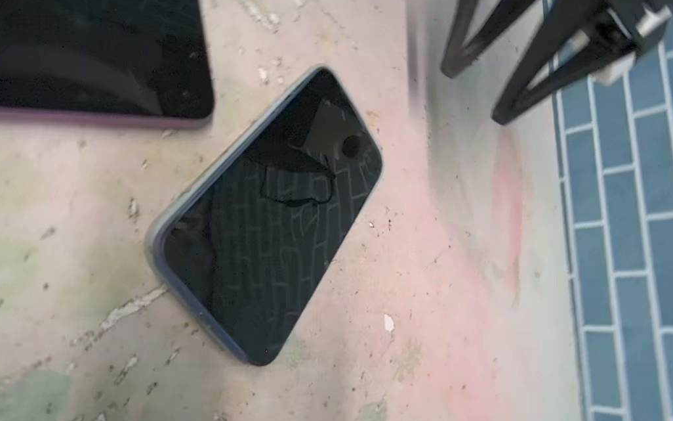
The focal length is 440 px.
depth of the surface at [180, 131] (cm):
19.3
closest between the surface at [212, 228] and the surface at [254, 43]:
surface at [212, 228]
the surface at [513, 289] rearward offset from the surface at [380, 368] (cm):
17.3
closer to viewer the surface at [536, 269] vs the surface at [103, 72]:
surface at [103, 72]
